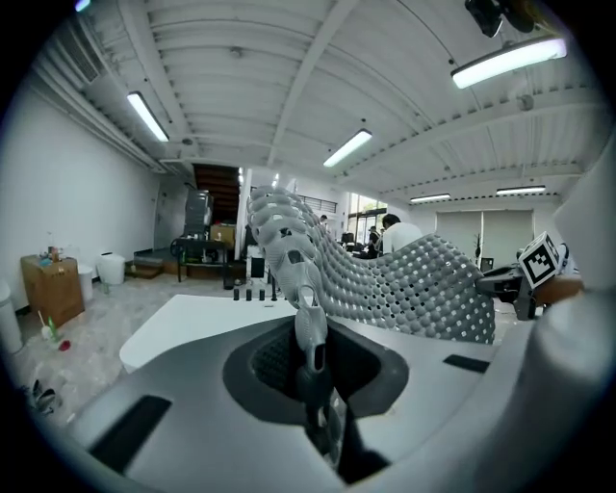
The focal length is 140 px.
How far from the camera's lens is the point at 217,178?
319.7 cm

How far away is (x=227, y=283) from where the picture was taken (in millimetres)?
2550

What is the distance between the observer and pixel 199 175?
294.9 cm

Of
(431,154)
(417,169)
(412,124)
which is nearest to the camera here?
(412,124)

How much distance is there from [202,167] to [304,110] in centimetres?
279.8

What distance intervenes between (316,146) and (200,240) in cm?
278.7

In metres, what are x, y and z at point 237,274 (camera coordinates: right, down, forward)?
(-1.582, 0.642, 2.957)

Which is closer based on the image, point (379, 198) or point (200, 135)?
point (200, 135)

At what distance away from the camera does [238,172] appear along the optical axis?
320.7cm

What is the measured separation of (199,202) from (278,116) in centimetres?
241.9

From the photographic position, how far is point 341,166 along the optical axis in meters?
3.120

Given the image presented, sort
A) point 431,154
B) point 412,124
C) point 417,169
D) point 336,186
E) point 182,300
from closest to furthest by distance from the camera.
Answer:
point 182,300, point 412,124, point 431,154, point 417,169, point 336,186

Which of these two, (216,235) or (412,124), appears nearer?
(412,124)

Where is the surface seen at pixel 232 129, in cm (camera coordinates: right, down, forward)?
(-128.8, -194.0, 187.6)

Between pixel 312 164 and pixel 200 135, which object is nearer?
pixel 200 135

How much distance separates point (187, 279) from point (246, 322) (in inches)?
105.90

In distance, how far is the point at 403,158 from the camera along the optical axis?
238.4 centimetres

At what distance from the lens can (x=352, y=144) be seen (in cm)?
183.9

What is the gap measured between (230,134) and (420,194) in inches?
198.32

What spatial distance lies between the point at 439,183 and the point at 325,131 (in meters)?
3.397

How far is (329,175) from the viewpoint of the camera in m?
3.653

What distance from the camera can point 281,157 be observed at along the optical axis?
2919mm

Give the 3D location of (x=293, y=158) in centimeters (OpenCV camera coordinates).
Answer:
(-36.9, -194.1, 294.2)
